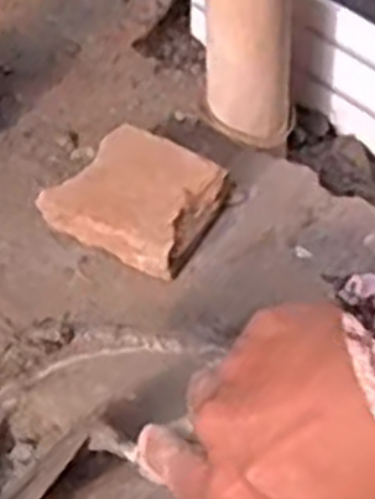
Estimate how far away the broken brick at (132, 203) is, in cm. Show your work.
Edges: (45, 188), (187, 259)
True span ≈ 12.5 cm
Span in pixels = √((187 − 45)² + (259 − 188)²) = 159 px
Focal length ≈ 1010 px
Distance = focal length × true span / span in pixels = 1010 × 12.5 / 159 = 79.4 cm
